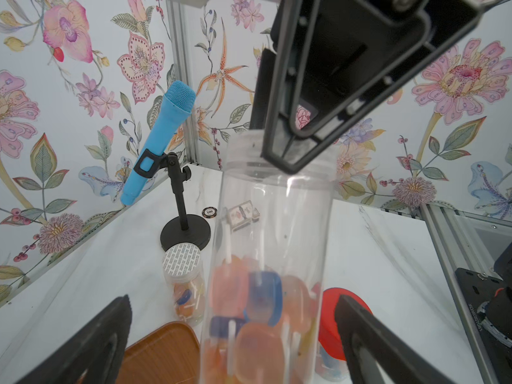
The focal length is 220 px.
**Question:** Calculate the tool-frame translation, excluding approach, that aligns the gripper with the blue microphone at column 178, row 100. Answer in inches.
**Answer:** 3.4 left, 1.9 up

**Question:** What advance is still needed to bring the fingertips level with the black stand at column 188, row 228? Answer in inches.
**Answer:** 13.1

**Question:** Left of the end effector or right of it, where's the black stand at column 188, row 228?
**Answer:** left

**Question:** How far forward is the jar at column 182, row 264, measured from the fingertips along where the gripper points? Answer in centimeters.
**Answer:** 15.2

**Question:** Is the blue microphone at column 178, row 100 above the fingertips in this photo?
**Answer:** yes

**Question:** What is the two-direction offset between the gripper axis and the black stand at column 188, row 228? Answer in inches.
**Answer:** 4.0 left, 8.3 down

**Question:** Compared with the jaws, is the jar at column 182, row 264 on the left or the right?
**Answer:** left

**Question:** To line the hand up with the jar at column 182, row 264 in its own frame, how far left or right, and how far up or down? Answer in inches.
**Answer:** 2.7 left, 5.1 down

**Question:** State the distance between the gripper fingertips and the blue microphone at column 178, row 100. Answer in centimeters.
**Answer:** 31.2

